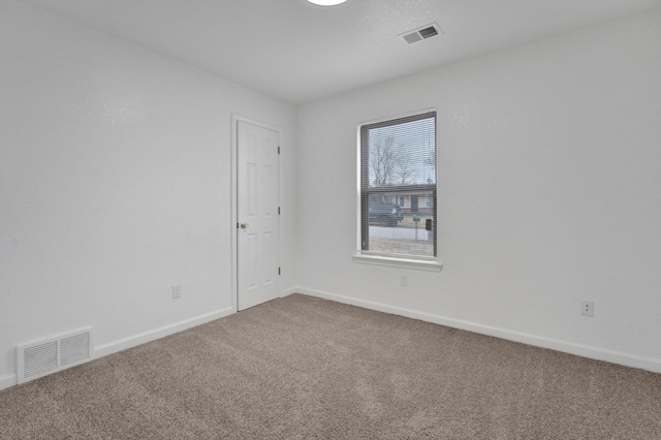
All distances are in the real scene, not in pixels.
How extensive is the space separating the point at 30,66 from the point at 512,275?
159 inches

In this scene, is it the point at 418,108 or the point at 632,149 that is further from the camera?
the point at 418,108

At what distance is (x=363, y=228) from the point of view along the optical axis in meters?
3.92

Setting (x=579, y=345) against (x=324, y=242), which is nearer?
(x=579, y=345)

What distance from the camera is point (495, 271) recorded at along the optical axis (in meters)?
2.96

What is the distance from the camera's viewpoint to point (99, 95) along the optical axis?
101 inches

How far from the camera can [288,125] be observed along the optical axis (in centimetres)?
431

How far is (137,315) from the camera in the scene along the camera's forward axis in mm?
2807

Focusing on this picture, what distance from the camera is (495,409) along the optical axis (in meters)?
1.89

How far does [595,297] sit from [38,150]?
428 cm

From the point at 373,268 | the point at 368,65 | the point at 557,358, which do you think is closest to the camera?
the point at 557,358

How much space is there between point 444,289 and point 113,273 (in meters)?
3.01

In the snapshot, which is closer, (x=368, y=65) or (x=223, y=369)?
(x=223, y=369)

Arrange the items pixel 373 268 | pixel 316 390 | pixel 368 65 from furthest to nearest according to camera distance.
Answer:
pixel 373 268, pixel 368 65, pixel 316 390

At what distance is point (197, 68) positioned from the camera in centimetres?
323

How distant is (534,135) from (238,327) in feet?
10.6

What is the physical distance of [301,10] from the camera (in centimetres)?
229

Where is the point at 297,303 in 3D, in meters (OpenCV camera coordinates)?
(-0.40, 1.03, 3.98)

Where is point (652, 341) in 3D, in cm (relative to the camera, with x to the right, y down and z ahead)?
(233, 88, 234)

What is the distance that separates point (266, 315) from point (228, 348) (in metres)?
0.84

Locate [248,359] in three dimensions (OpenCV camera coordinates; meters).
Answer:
(-0.64, 1.09, 2.52)

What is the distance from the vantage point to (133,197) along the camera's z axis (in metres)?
2.77

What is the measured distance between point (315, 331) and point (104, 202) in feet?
6.98
